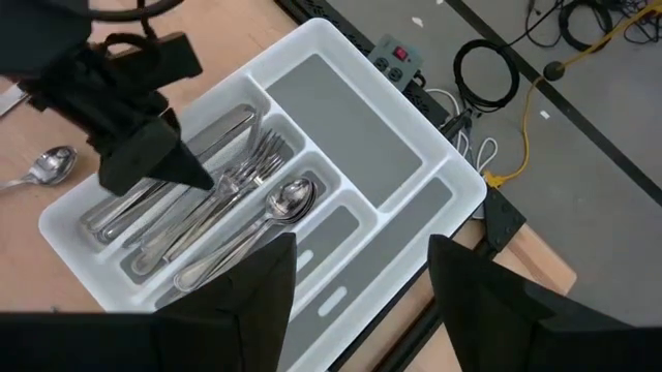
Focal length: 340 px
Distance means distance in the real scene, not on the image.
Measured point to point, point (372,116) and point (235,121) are 0.18 m apart.
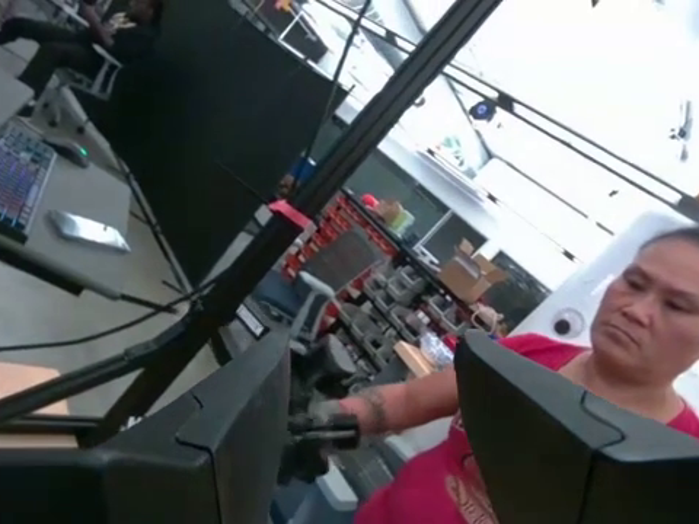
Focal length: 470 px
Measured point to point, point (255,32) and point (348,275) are 1.96 m apart.
